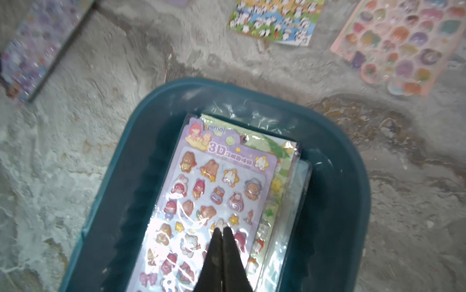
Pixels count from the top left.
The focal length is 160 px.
### Up or down, in the image from the gripper's camera, to point the fingers at the dark teal storage box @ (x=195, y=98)?
up

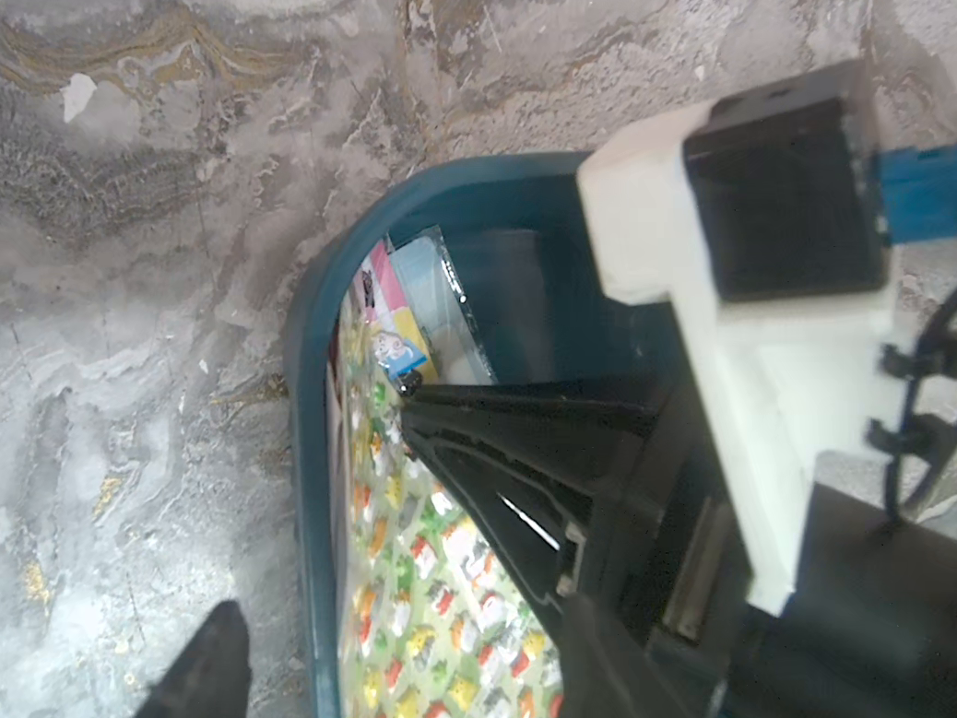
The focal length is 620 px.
### Up or down, in the image from the gripper's camera, to point the fingers at the yellow-green sticker sheet @ (x=450, y=653)?
down

